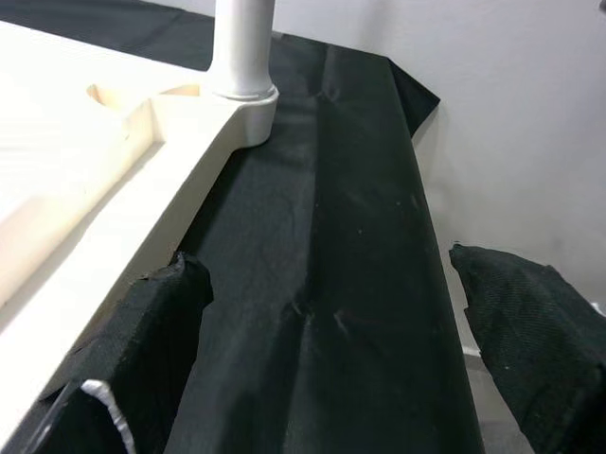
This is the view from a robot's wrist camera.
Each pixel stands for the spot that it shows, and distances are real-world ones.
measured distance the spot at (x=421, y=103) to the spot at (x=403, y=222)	16.8 inches
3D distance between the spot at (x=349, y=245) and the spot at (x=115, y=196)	5.3 inches
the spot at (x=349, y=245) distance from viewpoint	8.8 inches
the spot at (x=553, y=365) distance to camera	2.7 inches
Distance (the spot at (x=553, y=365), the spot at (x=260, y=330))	4.8 inches
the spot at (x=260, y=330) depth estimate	6.7 inches
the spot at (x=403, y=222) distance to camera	9.8 inches
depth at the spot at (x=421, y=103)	24.0 inches
